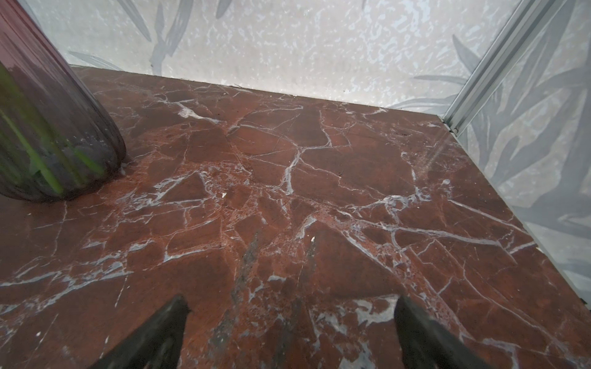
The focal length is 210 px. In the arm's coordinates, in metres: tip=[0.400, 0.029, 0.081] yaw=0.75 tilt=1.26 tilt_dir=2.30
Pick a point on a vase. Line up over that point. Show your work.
Vase: pixel (48, 127)
Going straight down, the gripper lands at: (279, 341)
Offset right in the picture ≈ -0.197 m
Offset up in the picture ≈ 0.114 m
Picture right, in the arm's axes = (cos(yaw), sin(yaw)) = (cos(0.75), sin(0.75)) = (0.732, 0.682)
Picture up, in the arm's axes = (-sin(yaw), cos(yaw)) = (-0.682, 0.732)
Move = offset right * picture right + offset up * picture up = -0.197 * (0.732, 0.682) + 0.114 * (-0.682, 0.732) = (-0.222, -0.051) m
Target = tip + move = (0.400, 0.029) + (-0.222, -0.051) = (0.178, -0.022) m
Distance to move = sqrt((-0.222)^2 + (-0.051)^2) = 0.228 m
Lined up already (within 0.02 m)? 0.228 >= 0.02, so no
